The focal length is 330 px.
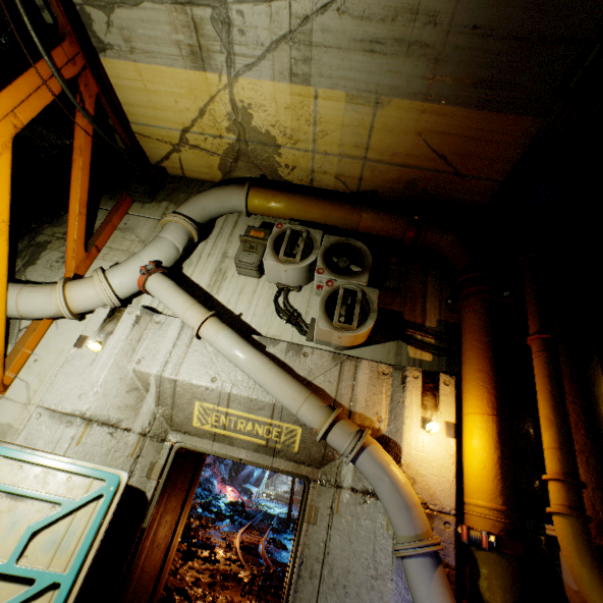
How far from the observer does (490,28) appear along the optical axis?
11.6 ft

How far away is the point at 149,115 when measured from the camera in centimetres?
554

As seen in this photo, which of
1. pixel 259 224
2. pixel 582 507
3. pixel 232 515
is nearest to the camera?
pixel 582 507

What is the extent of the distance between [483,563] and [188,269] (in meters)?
5.40

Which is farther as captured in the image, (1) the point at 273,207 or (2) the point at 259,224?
(2) the point at 259,224

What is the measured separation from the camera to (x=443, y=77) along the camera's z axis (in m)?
4.07

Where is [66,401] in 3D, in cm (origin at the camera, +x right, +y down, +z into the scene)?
(-295, 126, 414)

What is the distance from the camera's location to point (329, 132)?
5069 millimetres

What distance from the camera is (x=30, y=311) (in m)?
4.42

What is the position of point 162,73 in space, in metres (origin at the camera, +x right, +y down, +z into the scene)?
(-2.11, -3.46, 4.84)

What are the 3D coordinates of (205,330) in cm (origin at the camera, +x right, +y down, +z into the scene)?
(-131, 39, 446)

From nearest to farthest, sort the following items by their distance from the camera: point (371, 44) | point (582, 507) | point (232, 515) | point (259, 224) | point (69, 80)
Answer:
point (582, 507)
point (371, 44)
point (69, 80)
point (259, 224)
point (232, 515)

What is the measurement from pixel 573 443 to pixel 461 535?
4.67 feet

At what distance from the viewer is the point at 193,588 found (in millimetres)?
6478

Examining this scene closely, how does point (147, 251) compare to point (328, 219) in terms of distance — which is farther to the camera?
point (328, 219)

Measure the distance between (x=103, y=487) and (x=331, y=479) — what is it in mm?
2638

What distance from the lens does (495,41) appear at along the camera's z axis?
11.9 feet

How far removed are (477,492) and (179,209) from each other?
5.61 meters

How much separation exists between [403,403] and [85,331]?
4.45 m

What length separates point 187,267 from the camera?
5.63m

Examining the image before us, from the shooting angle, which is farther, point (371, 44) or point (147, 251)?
point (147, 251)

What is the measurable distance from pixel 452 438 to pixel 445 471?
0.38 metres

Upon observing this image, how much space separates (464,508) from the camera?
145 inches
